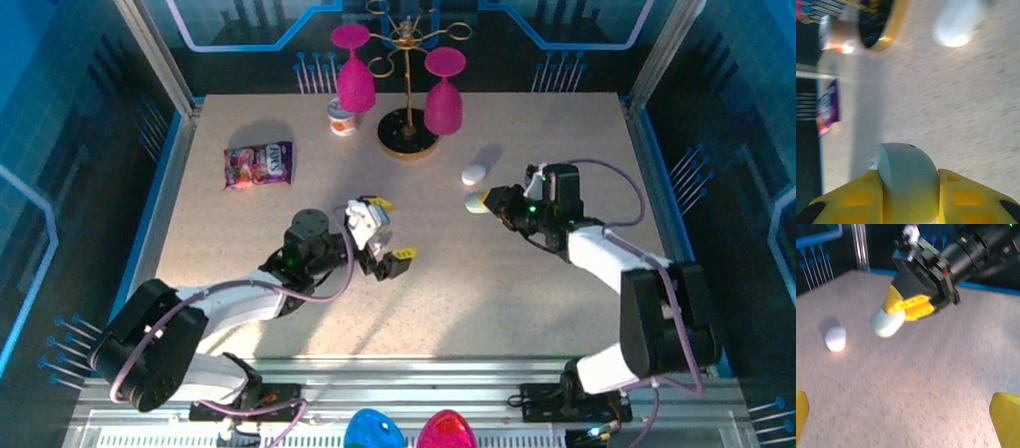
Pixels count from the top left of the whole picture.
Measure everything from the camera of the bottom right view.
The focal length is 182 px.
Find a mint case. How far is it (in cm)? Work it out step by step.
Position in the image: (887, 323)
Edge pixels: (877, 310), (898, 330)
Size in the image = sqrt((898 - 877)^2 + (330 - 310)^2) = 29 px
True size: about 4.2 cm
Depth = focal length * true size / size in the image = 182 * 4.2 / 29 = 26.4 cm
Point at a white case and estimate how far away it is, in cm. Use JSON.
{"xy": [835, 338], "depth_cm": 36.7}
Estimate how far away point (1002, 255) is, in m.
0.251
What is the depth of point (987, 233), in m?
0.230
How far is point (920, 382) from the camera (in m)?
0.305
